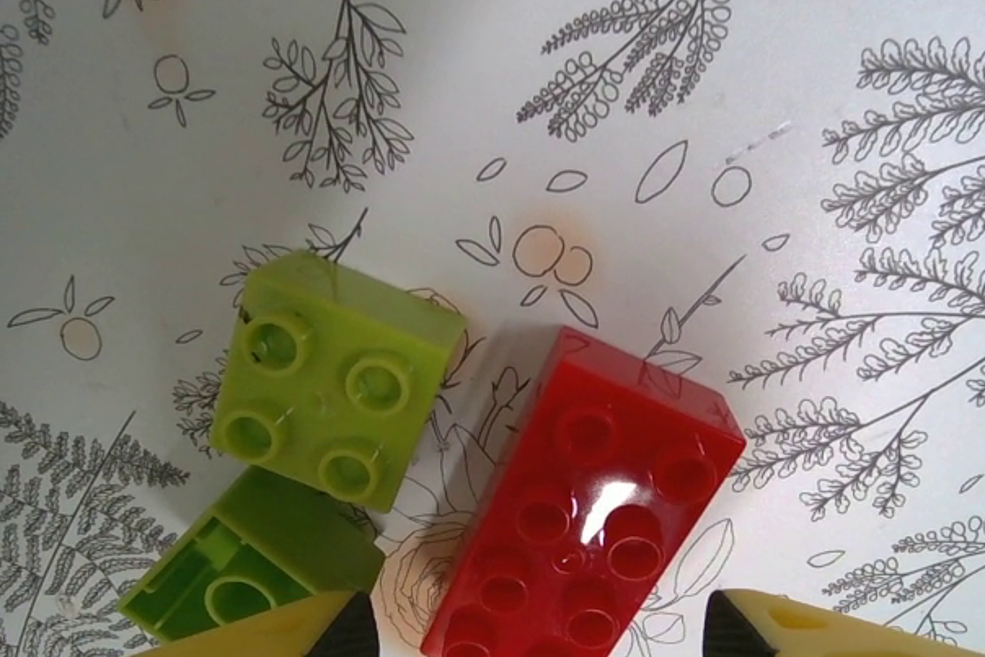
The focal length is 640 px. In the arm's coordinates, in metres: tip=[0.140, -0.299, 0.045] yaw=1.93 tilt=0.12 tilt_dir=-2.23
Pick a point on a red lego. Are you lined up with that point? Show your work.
Red lego: at (625, 450)
Spot straight below the gripper: (543, 563)
Offset right in the image ~ 0.013 m
Offset up in the image ~ 0.021 m
Image right, in the arm's axes = (cos(yaw), sin(yaw)) = (cos(1.93), sin(1.93)) = (-0.352, 0.936)
Image up, in the arm's axes = (-sin(yaw), cos(yaw)) = (-0.936, -0.352)
Move = offset right * image right + offset up * image up = 0.013 * (-0.352, 0.936) + 0.021 * (-0.936, -0.352) = (-0.024, 0.005) m
Goal = tip + move = (0.140, -0.299) + (-0.024, 0.005) = (0.116, -0.294) m
Length of the move = sqrt((-0.024)**2 + 0.005**2) = 0.025 m
Lined up (within 0.02 m)? 0.025 >= 0.02, so no
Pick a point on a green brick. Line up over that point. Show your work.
Green brick: at (338, 354)
Spot straight below the gripper: (543, 563)
Offset right in the image ~ -0.030 m
Offset up in the image ~ 0.037 m
Image right, in the arm's axes = (cos(yaw), sin(yaw)) = (cos(1.93), sin(1.93)) = (-0.352, 0.936)
Image up, in the arm's axes = (-sin(yaw), cos(yaw)) = (-0.936, -0.352)
Move = offset right * image right + offset up * image up = -0.030 * (-0.352, 0.936) + 0.037 * (-0.936, -0.352) = (-0.024, -0.041) m
Goal = tip + move = (0.140, -0.299) + (-0.024, -0.041) = (0.116, -0.340) m
Length of the move = sqrt((-0.024)**2 + (-0.041)**2) = 0.048 m
Lined up before the move (within 0.02 m)? 0.048 >= 0.02, so no
